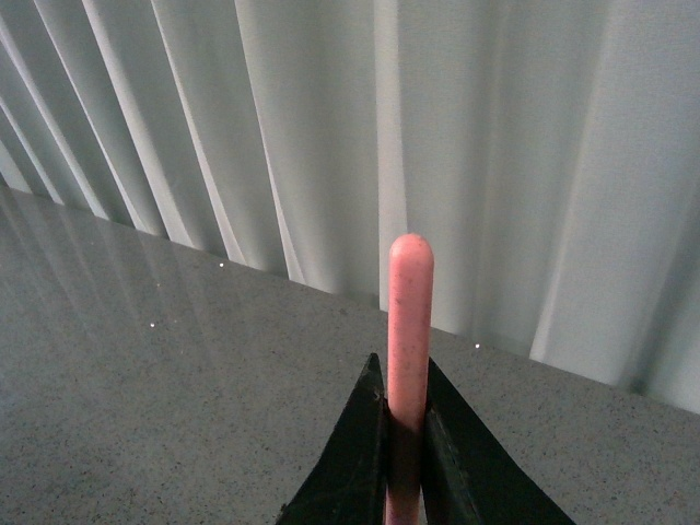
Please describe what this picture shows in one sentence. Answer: A black gripper holds an upright pink rod with a rounded tip above a speckled grey surface, with a pale curtain in the background.
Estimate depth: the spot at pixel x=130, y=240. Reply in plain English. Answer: The spot at pixel x=130, y=240 sits about 83.7 cm away.
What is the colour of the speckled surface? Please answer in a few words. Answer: Dark grey
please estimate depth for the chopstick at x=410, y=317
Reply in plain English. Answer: 7.7 cm from the camera.
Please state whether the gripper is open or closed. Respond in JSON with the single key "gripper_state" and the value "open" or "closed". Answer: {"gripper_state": "closed"}
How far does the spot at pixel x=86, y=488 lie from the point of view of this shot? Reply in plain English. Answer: 39.5 cm from the camera.
